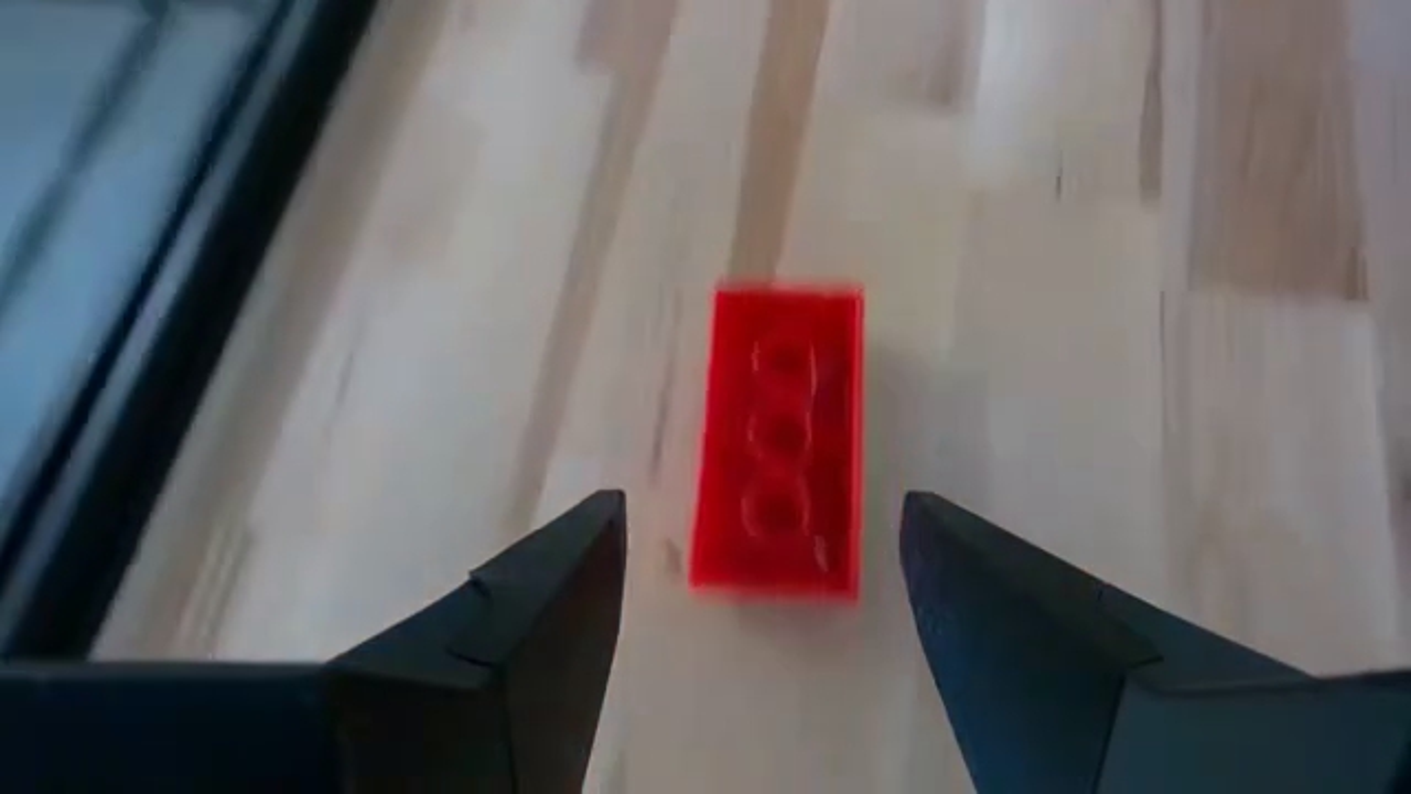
Q: Across, is the red rectangular plastic brick bigger than 0.08 m?
A: No
Q: Sanity check: how long is the red rectangular plastic brick really? [m] No need to be exact. Just the number.
A: 0.06
